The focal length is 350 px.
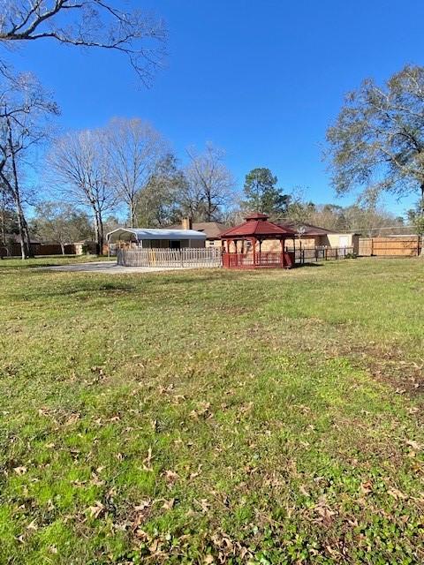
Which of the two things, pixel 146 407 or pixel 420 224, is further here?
pixel 420 224

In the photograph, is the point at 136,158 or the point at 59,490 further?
the point at 136,158

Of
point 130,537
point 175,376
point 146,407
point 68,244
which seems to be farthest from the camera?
point 68,244

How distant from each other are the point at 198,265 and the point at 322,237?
18437mm

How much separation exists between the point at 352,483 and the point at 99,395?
2711 millimetres

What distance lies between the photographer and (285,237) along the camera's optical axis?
74.9 ft

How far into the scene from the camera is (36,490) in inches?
97.6

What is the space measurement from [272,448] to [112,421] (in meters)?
1.55

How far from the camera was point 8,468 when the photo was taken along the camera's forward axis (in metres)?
2.73

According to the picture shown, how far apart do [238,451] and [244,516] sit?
680 mm

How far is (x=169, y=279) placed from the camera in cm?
1612

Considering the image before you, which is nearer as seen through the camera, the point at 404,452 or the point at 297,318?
the point at 404,452

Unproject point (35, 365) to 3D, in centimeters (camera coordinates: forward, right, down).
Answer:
(491, -246, 115)

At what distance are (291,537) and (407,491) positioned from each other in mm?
935

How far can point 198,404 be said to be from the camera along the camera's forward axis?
12.2ft

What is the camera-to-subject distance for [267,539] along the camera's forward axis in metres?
2.06

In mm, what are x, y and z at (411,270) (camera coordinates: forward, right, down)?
(17969, 10175, -609)

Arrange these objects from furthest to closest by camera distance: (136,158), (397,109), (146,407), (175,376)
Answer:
(136,158) → (397,109) → (175,376) → (146,407)

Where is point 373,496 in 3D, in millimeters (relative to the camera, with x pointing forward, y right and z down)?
(2373, 1088, 1445)

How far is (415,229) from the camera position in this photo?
27328mm

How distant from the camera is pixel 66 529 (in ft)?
7.05

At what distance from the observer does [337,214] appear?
219 feet

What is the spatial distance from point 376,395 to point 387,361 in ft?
3.87
